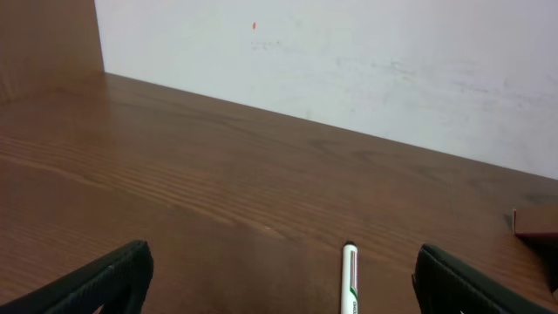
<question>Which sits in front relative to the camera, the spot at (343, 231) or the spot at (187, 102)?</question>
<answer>spot at (343, 231)</answer>
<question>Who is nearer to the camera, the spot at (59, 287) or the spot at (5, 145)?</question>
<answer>spot at (59, 287)</answer>
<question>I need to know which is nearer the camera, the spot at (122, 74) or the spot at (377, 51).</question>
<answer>spot at (377, 51)</answer>
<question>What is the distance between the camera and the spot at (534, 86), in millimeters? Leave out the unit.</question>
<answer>503</answer>
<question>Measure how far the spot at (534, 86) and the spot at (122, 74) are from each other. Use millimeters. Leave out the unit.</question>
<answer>849</answer>
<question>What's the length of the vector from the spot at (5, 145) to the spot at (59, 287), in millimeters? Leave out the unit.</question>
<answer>458</answer>
